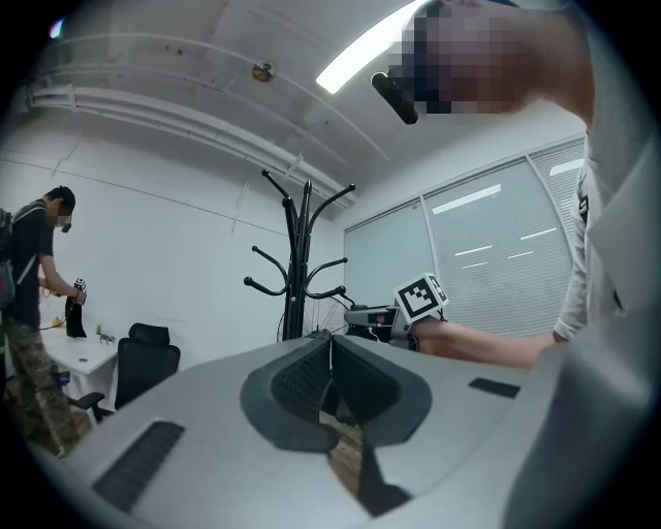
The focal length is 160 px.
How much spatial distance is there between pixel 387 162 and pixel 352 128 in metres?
0.711

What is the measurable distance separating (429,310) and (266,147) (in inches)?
67.95

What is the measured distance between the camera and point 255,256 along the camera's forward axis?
1544mm

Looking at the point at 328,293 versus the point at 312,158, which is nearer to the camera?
the point at 328,293

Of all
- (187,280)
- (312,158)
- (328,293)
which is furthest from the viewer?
(312,158)

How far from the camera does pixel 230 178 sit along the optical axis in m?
1.485

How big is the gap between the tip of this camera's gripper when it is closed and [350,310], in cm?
22.0

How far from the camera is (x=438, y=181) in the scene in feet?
4.117

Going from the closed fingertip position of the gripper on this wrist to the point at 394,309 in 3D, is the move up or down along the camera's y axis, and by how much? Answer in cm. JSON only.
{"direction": "down", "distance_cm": 2.9}

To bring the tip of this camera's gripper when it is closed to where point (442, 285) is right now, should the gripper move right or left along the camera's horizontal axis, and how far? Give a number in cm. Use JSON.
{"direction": "right", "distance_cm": 90.2}

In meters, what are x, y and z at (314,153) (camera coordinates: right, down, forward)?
(-0.231, -1.638, 2.046)

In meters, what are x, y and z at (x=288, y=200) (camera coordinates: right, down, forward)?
(-0.074, -0.111, 0.263)

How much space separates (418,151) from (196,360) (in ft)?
10.226

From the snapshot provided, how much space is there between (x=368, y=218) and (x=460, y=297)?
1.275 metres

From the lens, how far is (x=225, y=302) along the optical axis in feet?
4.137

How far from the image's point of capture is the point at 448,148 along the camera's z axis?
1.197 metres

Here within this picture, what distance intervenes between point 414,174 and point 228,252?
2121mm

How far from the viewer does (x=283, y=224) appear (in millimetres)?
1851

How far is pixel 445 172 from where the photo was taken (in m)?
1.206

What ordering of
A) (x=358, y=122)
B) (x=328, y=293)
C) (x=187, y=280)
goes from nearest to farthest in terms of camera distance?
(x=328, y=293) → (x=187, y=280) → (x=358, y=122)

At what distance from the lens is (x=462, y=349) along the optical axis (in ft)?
0.640

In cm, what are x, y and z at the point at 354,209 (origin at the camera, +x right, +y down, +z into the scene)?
(33.8, -73.3, 204.7)

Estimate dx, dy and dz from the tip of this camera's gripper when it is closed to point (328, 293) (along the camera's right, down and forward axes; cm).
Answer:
(-1.0, 2.3, 26.6)

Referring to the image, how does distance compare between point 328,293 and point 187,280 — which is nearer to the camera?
point 328,293

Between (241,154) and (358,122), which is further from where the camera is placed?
(358,122)

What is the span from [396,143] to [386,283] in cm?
188.7

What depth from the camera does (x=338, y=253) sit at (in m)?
2.084
